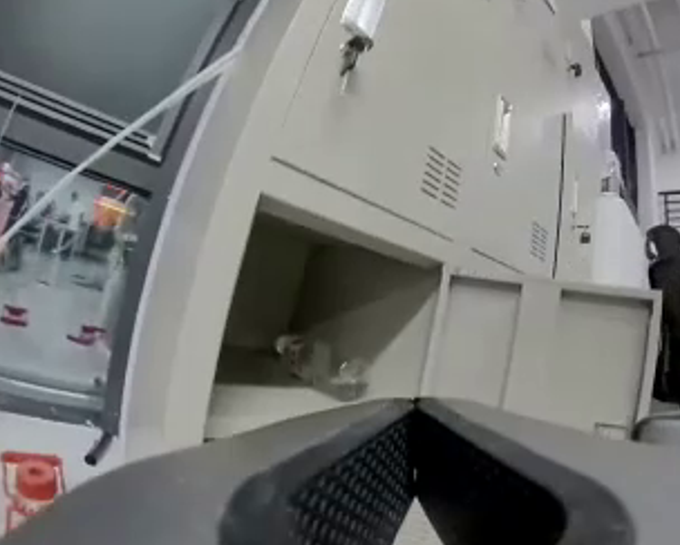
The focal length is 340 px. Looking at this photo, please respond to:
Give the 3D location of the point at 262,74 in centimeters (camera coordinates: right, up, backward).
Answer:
(-7.7, 17.8, -28.1)

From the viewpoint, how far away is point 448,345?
1.329 ft

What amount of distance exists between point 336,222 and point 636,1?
2214mm

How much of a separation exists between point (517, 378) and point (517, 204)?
30.2 cm

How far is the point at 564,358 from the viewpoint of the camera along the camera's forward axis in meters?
0.325

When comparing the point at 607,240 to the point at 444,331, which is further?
the point at 607,240

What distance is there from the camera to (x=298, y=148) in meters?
0.291

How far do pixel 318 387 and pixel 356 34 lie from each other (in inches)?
18.42

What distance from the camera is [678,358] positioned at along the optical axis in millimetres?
1070

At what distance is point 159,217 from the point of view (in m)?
0.842

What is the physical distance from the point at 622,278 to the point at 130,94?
4.912 ft

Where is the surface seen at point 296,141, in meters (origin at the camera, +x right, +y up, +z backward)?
(-0.042, 0.115, -0.289)

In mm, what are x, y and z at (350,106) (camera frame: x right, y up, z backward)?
(6, 167, -315)

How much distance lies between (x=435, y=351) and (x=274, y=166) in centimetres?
28.5

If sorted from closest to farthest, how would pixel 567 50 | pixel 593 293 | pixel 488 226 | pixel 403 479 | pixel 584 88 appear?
pixel 403 479
pixel 593 293
pixel 488 226
pixel 567 50
pixel 584 88

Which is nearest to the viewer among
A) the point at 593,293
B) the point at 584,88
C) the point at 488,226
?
the point at 593,293

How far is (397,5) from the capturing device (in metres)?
0.334

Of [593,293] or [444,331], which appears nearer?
[593,293]

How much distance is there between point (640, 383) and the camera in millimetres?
273

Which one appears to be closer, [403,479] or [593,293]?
[403,479]

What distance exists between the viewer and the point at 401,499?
10.3 cm

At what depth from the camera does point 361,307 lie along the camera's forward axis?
56.2 centimetres

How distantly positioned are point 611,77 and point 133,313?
6.000 metres
